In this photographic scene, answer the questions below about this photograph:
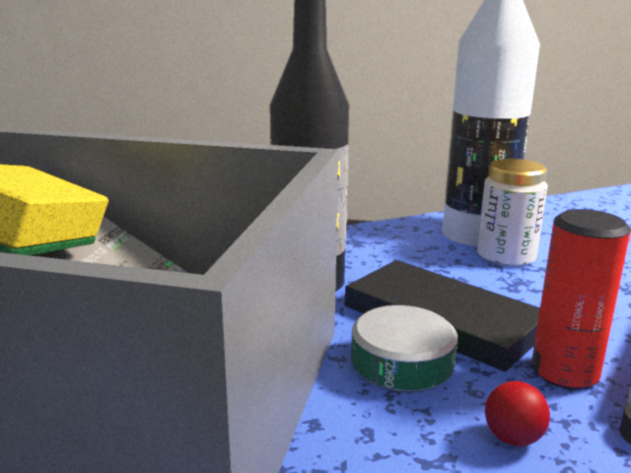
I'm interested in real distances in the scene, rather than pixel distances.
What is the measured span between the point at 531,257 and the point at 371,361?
30.3 centimetres

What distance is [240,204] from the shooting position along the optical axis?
533 mm

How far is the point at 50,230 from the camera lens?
41.6cm

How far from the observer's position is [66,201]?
42.4 centimetres

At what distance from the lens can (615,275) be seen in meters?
0.461

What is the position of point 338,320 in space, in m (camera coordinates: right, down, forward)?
(0.022, 0.079, 0.596)

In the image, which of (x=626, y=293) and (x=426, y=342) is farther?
(x=626, y=293)

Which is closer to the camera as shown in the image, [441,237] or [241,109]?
[441,237]

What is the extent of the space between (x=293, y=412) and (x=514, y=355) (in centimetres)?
19.9

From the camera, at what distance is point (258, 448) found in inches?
14.13

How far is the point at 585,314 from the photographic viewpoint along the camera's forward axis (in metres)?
0.469

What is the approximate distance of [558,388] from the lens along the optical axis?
49.9cm

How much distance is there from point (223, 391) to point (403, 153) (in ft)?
9.097

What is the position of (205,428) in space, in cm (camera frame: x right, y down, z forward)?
(-5.3, 9.2, 30.6)

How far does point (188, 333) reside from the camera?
288 mm

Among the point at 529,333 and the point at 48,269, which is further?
the point at 529,333

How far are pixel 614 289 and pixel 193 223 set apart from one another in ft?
1.112
